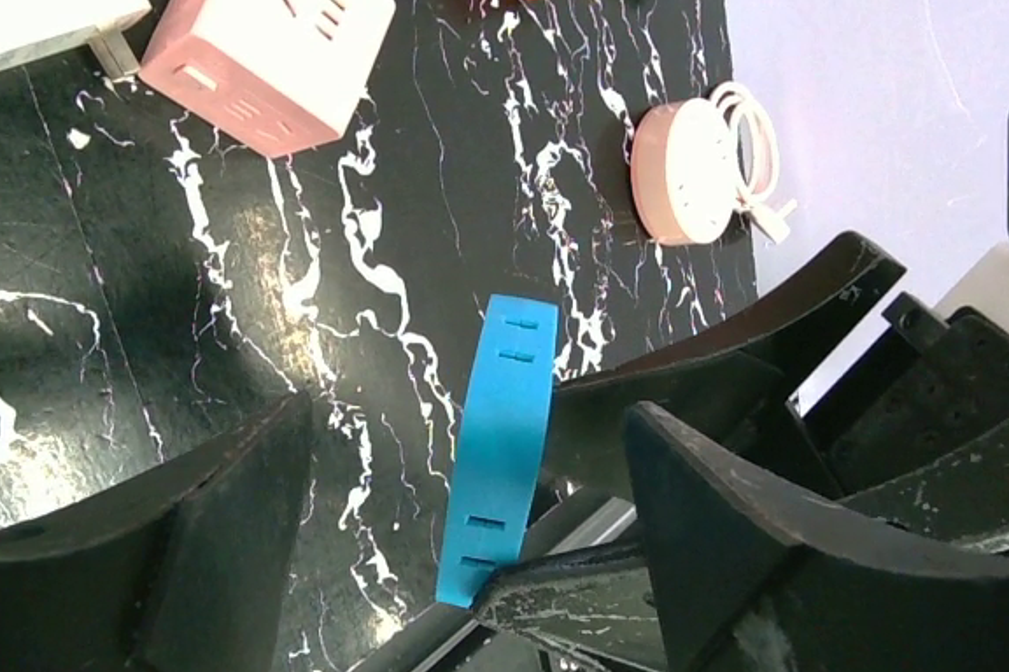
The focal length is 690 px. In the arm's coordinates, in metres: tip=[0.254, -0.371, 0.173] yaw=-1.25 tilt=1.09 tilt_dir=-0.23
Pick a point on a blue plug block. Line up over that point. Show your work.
Blue plug block: pixel (500, 452)
Going straight down, the gripper lands at: (472, 416)
Offset right in the picture: about -0.010 m, after correcting for the viewing angle (in raw pixels, the point is right of the landing spot)
Offset up in the picture: about -0.004 m
Picture right, in the arm's axes = (cos(yaw), sin(yaw)) = (cos(-1.25), sin(-1.25)) = (0.315, -0.949)
Picture up, in the arm's axes = (-sin(yaw), cos(yaw)) = (0.949, 0.315)
Move = offset right * picture right + offset up * picture up = -0.010 * (0.315, -0.949) + (-0.004) * (0.949, 0.315) = (-0.007, 0.008) m
New position = tip + move = (0.254, -0.371) + (-0.007, 0.008) = (0.247, -0.363) m
Distance to move = sqrt((-0.007)^2 + 0.008^2) = 0.011 m
Lined up to begin with (within 0.02 m)? 0.011 < 0.02, so yes
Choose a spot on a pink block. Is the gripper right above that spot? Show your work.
Pink block: pixel (270, 34)
Going straight down, the gripper lands at: (472, 416)
Offset right in the picture: about 0.004 m
Offset up in the picture: about 0.114 m
Picture right, in the arm's axes = (cos(yaw), sin(yaw)) = (cos(-1.25), sin(-1.25)) = (0.315, -0.949)
Picture up, in the arm's axes = (-sin(yaw), cos(yaw)) = (0.949, 0.315)
Move = offset right * picture right + offset up * picture up = 0.004 * (0.315, -0.949) + 0.114 * (0.949, 0.315) = (0.109, 0.032) m
New position = tip + move = (0.254, -0.371) + (0.109, 0.032) = (0.363, -0.339) m
Distance to move = sqrt(0.109^2 + 0.032^2) = 0.114 m
Lined up (within 0.02 m)? 0.114 >= 0.02, so no
